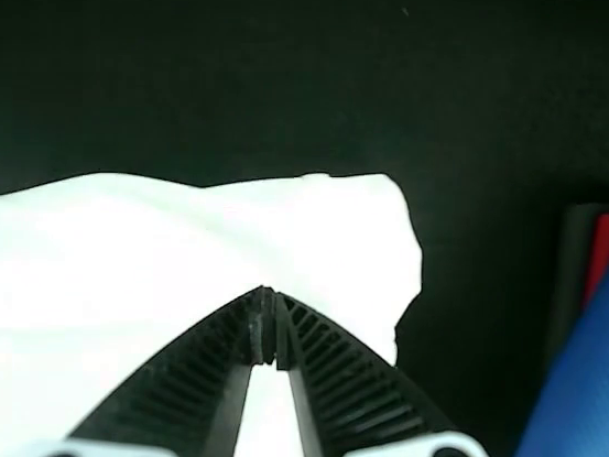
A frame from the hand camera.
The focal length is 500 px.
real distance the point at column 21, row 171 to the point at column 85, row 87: 1.3 inches
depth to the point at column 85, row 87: 6.2 inches
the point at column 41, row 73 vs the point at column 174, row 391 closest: The point at column 174, row 391
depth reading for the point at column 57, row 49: 6.1 inches
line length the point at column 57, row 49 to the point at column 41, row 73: 0.4 inches
